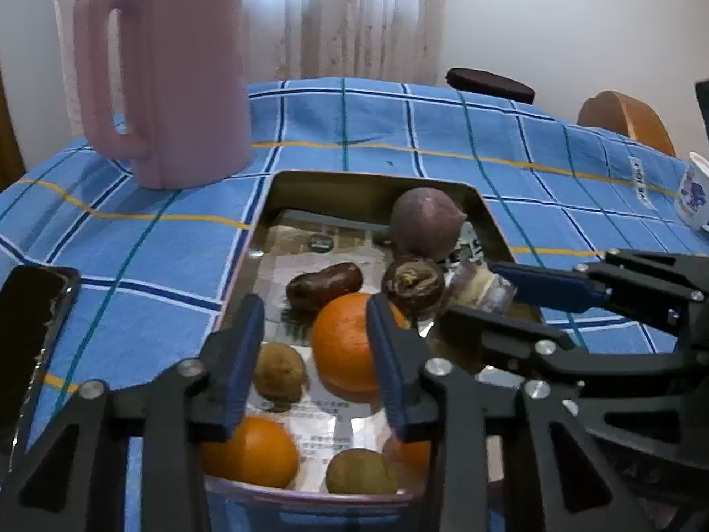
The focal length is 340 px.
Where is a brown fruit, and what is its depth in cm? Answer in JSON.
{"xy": [312, 290], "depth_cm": 16.8}
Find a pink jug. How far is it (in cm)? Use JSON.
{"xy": [186, 106], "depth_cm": 26.8}
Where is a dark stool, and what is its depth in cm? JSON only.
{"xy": [462, 79], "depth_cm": 180.4}
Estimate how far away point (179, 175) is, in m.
0.296
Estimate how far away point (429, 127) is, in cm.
37.6
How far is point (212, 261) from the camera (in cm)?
21.9
